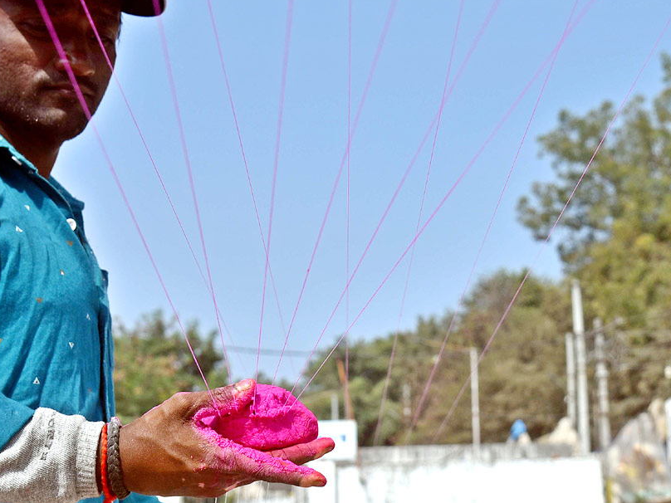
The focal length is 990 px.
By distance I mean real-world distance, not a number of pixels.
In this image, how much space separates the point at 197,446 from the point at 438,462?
711 inches

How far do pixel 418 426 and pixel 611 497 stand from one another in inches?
1374

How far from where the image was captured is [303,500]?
714 inches

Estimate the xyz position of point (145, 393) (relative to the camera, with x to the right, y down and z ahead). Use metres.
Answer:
(-5.30, 3.97, 27.45)

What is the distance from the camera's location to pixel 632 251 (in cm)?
3676

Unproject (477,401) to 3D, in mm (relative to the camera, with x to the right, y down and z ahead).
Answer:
(6269, 6609, 44390)

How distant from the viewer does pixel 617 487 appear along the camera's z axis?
22424 millimetres

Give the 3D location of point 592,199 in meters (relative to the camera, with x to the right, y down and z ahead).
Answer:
(11.60, -2.37, 45.32)

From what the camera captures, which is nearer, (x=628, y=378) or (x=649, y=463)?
(x=649, y=463)

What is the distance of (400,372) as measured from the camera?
197 ft

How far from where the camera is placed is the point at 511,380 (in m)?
45.4

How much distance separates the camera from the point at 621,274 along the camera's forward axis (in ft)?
122

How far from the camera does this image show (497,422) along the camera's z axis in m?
47.3

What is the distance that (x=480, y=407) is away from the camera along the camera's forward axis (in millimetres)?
48671

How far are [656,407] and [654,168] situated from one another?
14938 mm

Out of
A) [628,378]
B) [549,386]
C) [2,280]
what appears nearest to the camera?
[2,280]

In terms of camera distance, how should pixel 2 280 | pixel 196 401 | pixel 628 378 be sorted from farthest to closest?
pixel 628 378, pixel 2 280, pixel 196 401

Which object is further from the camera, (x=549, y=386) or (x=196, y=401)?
(x=549, y=386)

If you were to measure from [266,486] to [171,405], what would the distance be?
1046mm

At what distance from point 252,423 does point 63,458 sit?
225 mm

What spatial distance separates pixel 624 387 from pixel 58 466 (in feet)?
126

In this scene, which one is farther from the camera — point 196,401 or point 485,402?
point 485,402

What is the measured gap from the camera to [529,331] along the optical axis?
155 ft
